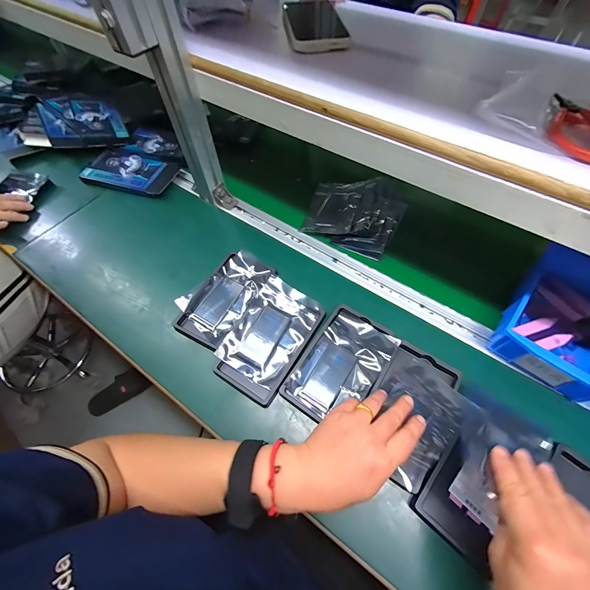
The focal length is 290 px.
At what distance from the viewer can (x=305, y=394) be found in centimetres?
38.1

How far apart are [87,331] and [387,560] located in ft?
3.710

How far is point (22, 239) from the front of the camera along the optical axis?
0.540 meters

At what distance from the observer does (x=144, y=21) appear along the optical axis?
329mm

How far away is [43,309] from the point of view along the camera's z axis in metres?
0.821

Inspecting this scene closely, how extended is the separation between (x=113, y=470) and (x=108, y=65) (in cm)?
92.6

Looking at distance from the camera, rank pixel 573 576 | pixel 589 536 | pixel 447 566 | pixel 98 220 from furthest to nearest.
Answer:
1. pixel 98 220
2. pixel 447 566
3. pixel 589 536
4. pixel 573 576

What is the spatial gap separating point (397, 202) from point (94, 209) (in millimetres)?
575

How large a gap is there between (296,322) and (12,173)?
0.684 meters

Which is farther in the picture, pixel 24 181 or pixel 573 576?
pixel 24 181

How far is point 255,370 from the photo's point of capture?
398mm

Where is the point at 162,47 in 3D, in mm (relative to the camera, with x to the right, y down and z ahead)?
(-162, -303, 356)

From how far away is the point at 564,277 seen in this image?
446 mm

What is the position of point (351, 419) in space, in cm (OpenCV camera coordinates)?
(5.6, 12.5, 29.2)

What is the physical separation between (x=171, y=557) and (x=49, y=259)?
1.668 feet

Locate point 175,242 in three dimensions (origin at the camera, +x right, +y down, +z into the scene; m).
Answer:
(-0.222, -0.098, 0.540)

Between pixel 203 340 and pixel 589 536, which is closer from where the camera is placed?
pixel 589 536

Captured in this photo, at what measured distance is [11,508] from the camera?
0.547 ft

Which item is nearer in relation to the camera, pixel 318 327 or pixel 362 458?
pixel 362 458

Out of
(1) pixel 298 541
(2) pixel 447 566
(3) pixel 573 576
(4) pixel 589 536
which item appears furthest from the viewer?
(1) pixel 298 541

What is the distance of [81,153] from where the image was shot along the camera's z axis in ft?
2.038

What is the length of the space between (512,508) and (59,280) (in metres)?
0.652

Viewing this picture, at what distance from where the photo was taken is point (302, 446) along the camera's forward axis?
0.292 m
